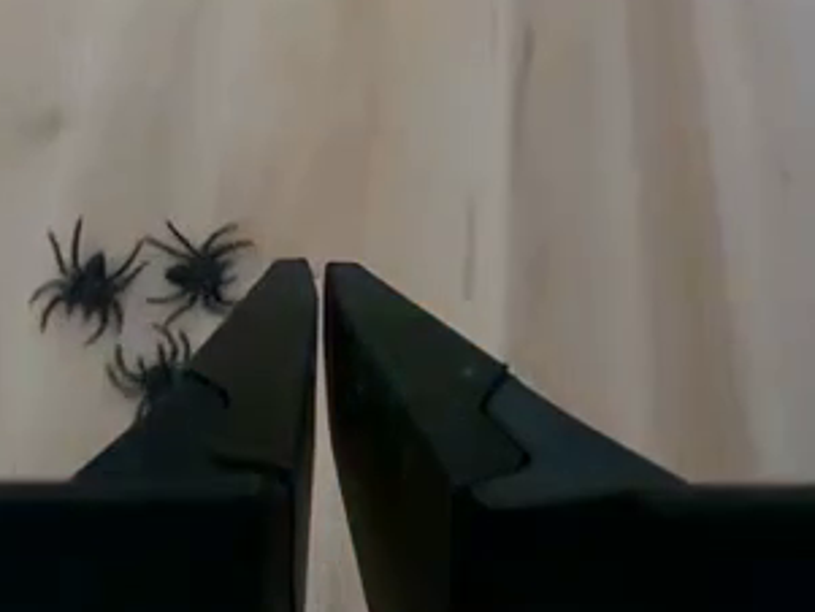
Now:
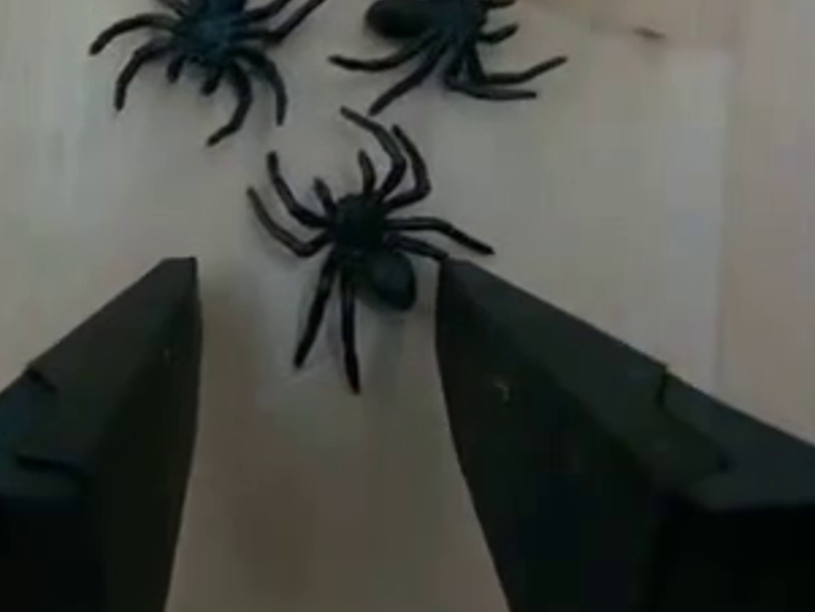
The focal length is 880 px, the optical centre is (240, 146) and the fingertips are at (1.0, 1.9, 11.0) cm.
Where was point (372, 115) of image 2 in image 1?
[166, 324]
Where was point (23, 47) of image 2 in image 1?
out of view
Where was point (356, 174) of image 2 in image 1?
[156, 355]
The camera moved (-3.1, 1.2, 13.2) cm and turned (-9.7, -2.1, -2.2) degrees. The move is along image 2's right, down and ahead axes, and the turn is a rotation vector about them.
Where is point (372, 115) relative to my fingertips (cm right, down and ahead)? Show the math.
Match in image 1: (166, 324)
Lens distortion: small
Corrected for the turn = (166, 324) rotated by (9.7, 2.1, 2.2) degrees = (196, 170)
Parallax in x = 196 − 372 = -176 px
Pixels from centre = 196 − 240 = -44 px
Depth = (focal length × move right − pixels from centre × move ahead) ÷ parallax = (880 × (-3.1) − (-44) × 13.2) ÷ (-176) = (-2728 − (-580.8)) ÷ (-176) = -2147.2 ÷ (-176) = 12.2 cm
Right of the camera = (x − centre x) × depth ÷ focal length = (372 − 240) × 12.2 ÷ 880 = 1.8 cm
Down from the camera = (y − centre y) × depth ÷ focal length = (115 − 146) × 12.2 ÷ 880 = -0.4 cm
Offset = (right, down, depth) − fingertips = (1.8, -0.4, 12.2) − (1.0, 1.9, 11.0) = (0.8, -2.3, 1.2) cm
Between the fingers? no
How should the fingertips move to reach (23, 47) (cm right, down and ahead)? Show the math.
Match in image 1: out of view, so can't triangulate
Estimated depth ≈ 11.8 cm
Right of the camera = (x − centre x) × depth ÷ focal length = (23 − 240) × 11.8 ÷ 880 = -2.9 cm
Down from the camera = (y − centre y) × depth ÷ focal length = (47 − 146) × 11.8 ÷ 880 = -1.3 cm
Offset = (right, down, depth) − fingertips = (-2.9, -1.3, 11.8) − (1.0, 1.9, 11.0) = (-3.9, -3.2, 0.8) cm
Between the fingers? no
